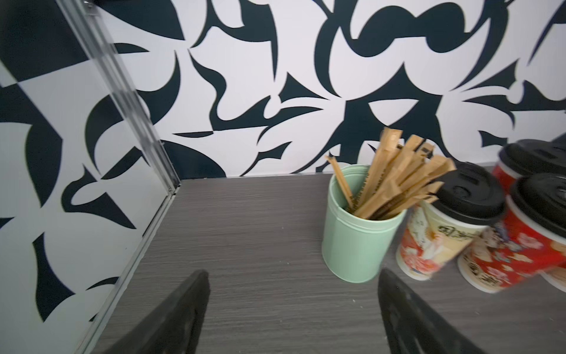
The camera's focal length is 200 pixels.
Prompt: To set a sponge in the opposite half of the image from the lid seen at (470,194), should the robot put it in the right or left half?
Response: left

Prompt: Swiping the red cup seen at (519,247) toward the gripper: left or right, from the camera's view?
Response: left

